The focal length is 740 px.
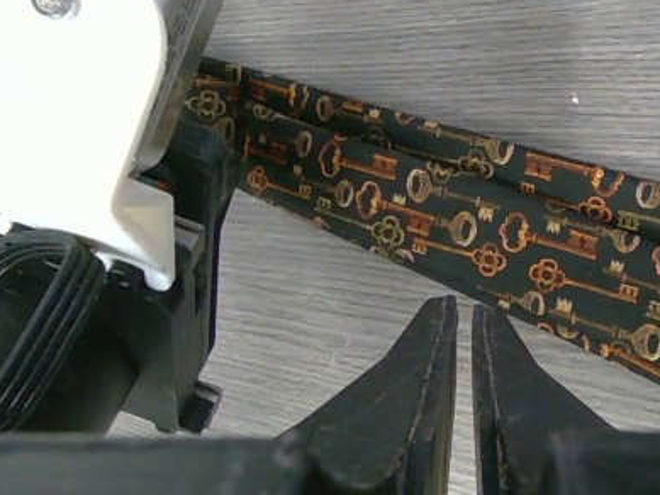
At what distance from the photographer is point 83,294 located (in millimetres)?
159

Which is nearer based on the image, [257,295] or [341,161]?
[341,161]

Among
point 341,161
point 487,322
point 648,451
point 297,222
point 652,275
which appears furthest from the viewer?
point 297,222

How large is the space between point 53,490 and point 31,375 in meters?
0.128

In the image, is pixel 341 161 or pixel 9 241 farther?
pixel 341 161

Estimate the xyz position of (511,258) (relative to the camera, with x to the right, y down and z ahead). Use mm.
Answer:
(56, 3, 219)

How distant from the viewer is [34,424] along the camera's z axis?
0.155m

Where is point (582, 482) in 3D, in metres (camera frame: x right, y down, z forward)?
(0.012, 0.011, 0.034)

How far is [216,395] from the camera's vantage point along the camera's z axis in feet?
0.730

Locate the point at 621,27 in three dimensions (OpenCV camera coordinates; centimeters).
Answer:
(8.3, -6.3, 19.8)

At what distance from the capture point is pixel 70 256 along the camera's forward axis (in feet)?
0.502

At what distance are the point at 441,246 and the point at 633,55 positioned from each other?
8.3 centimetres

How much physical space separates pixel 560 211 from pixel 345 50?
0.101 metres

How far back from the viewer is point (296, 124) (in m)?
0.266

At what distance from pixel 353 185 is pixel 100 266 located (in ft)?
0.372

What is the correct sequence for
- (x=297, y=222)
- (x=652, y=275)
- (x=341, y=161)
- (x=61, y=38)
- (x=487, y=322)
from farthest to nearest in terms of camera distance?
(x=297, y=222) > (x=341, y=161) > (x=652, y=275) > (x=487, y=322) > (x=61, y=38)

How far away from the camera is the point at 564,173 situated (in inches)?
8.21

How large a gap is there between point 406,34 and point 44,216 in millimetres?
148

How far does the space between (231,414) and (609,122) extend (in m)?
0.197

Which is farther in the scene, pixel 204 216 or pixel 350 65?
pixel 350 65

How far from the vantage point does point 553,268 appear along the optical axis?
0.210 m

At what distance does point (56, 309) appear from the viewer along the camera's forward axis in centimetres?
15.8

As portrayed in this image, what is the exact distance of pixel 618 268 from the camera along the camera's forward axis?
19.8 cm
